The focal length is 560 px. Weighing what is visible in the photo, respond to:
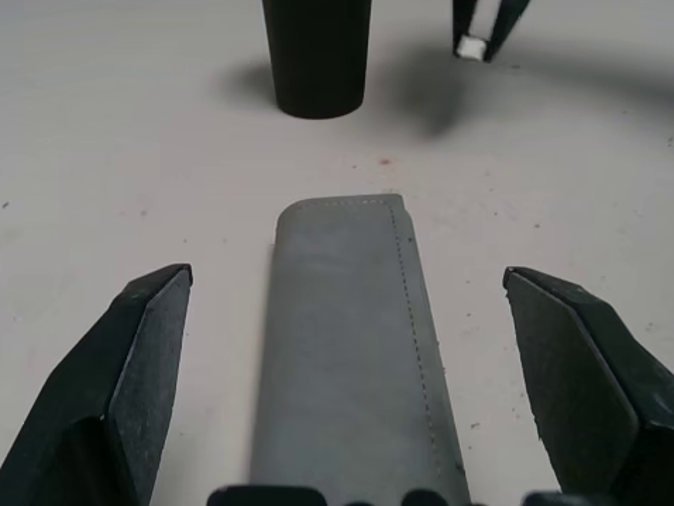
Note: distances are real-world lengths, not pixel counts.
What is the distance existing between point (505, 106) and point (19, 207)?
30.0 centimetres

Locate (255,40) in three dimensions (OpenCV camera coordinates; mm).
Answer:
(-71, -188, 476)

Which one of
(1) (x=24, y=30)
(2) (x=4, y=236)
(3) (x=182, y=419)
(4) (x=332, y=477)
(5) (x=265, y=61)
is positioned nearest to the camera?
(4) (x=332, y=477)

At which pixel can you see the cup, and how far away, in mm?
(315,7), 306 mm

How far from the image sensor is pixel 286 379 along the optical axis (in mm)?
168

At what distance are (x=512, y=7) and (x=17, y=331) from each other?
27.6cm

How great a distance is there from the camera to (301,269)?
0.670ft

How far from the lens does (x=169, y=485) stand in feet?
0.556

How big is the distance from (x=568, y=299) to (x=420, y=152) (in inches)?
9.07

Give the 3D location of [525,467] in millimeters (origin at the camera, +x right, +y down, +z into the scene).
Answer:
(57, 65, 175)

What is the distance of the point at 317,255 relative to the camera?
0.210 metres

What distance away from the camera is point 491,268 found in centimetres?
24.4

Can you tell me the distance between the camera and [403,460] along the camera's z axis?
150 mm

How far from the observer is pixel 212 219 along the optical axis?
0.275 meters

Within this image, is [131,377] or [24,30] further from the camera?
[24,30]

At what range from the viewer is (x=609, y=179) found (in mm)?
296

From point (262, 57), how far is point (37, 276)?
10.89 inches

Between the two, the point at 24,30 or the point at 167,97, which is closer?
the point at 167,97
